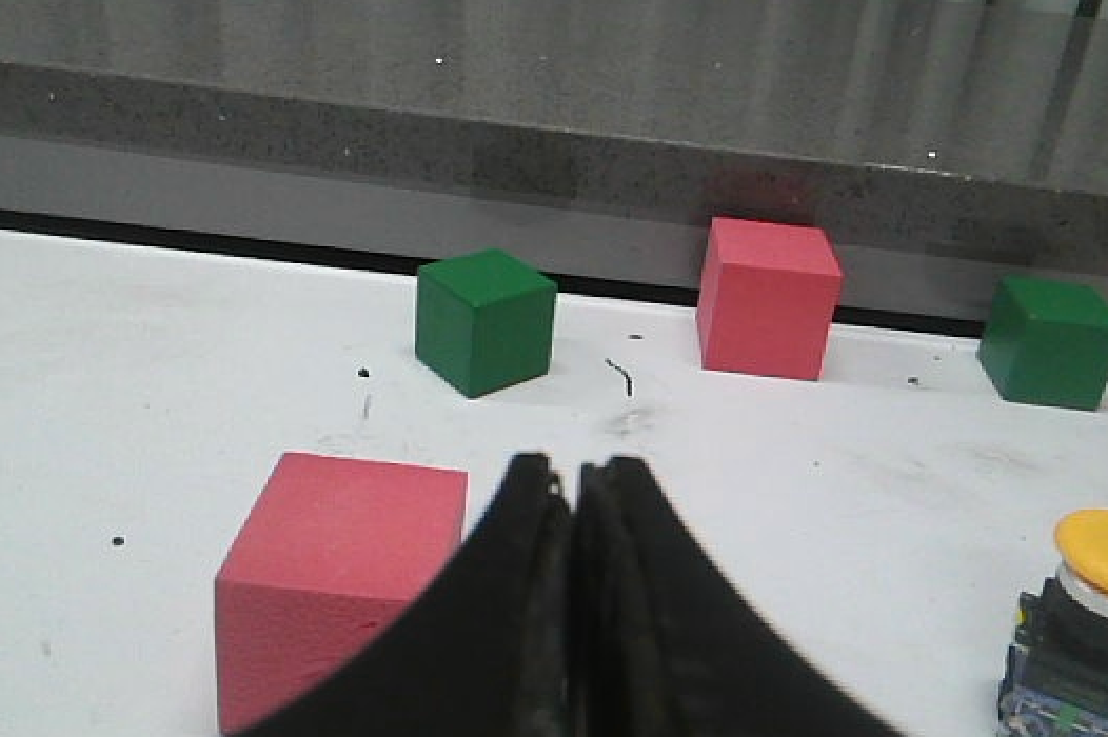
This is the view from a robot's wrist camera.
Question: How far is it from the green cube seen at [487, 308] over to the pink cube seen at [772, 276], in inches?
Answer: about 5.5 inches

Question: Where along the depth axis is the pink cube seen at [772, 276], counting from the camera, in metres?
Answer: about 0.496 metres

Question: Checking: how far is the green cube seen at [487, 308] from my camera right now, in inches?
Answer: about 18.0 inches

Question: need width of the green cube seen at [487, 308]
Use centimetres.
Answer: about 6.5 centimetres

